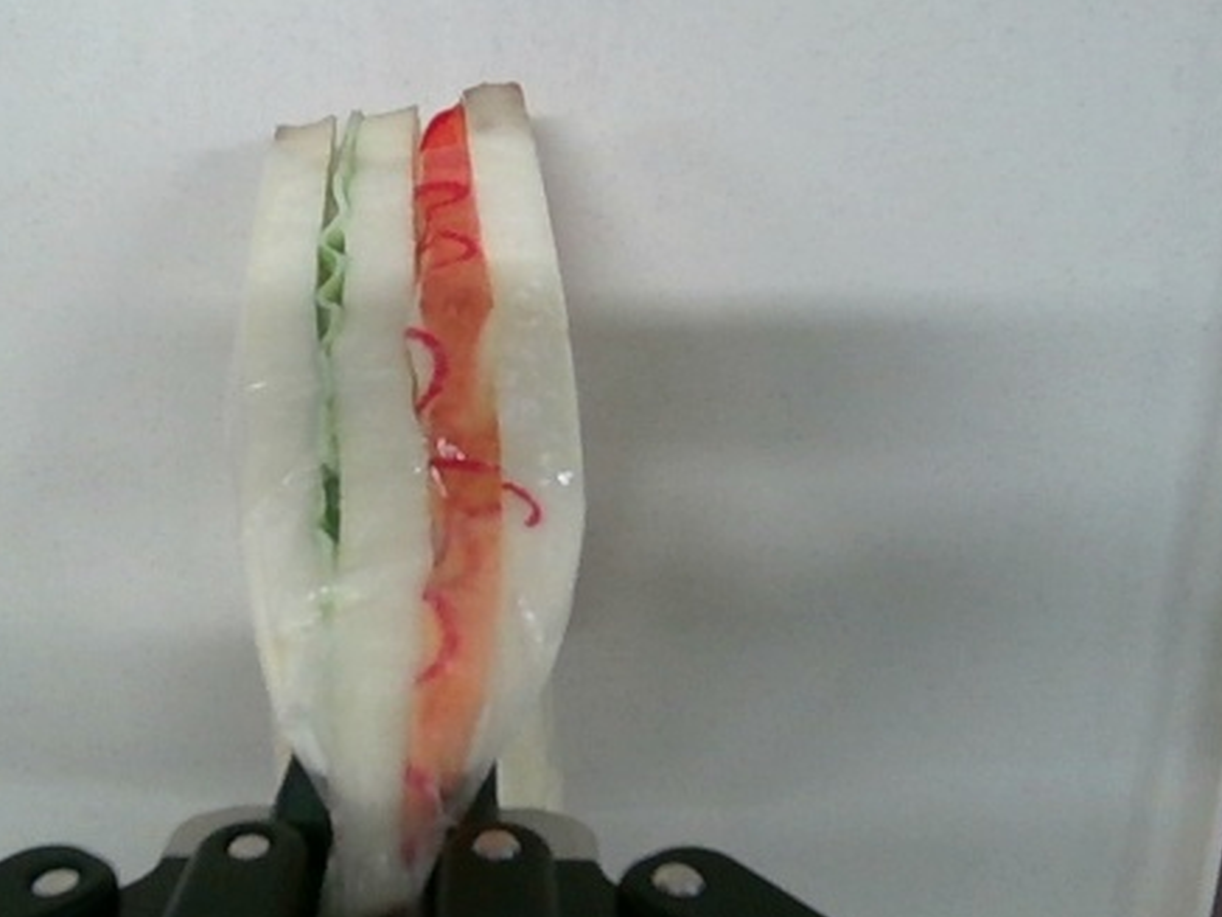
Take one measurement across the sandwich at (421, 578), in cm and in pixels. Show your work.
True size ≈ 4.2 cm
Edge pixels: (247, 588), (574, 570)
Size in pixels = √((574 − 247)² + (588 − 570)²) = 327 px
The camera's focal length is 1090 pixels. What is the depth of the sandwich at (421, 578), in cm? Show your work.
Distance from the camera = focal length × true size / size in pixels = 1090 × 4.2 / 327 = 14.0 cm
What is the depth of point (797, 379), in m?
0.23
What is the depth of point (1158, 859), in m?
0.27
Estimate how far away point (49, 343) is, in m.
0.23
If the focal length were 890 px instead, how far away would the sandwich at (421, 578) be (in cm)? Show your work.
Distance from the camera = focal length × true size / size in pixels = 890 × 4.2 / 327 = 11.4 cm
